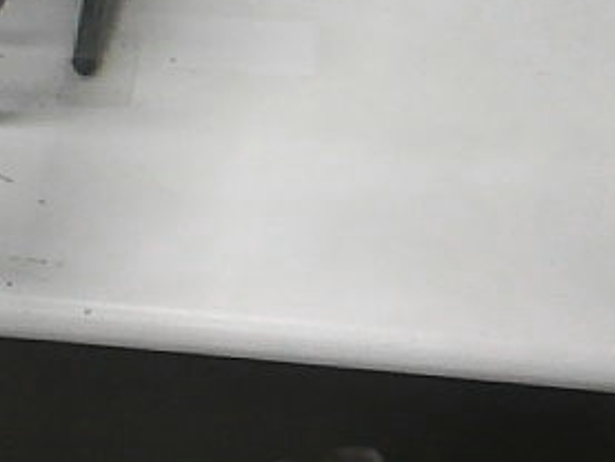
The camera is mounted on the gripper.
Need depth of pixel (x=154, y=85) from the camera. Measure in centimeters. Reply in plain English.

The estimated depth of pixel (x=154, y=85) from the camera is 46.2 centimetres.

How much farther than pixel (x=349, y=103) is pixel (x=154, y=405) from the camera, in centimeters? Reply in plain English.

The depth of pixel (x=154, y=405) minus the depth of pixel (x=349, y=103) comes out to 68.4 centimetres.

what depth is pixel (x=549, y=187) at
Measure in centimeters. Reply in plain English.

The range from the camera to pixel (x=549, y=187) is 43.8 centimetres.

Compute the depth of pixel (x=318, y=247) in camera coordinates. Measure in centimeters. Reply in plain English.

In this image, the depth of pixel (x=318, y=247) is roughly 42.3 centimetres.

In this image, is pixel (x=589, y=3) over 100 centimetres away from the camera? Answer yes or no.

no

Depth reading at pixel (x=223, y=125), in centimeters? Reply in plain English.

Pixel (x=223, y=125) lies at roughly 45.2 centimetres from the camera.

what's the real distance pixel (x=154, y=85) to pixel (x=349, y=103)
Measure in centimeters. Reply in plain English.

The segment joining pixel (x=154, y=85) and pixel (x=349, y=103) has a length of 8.3 centimetres.

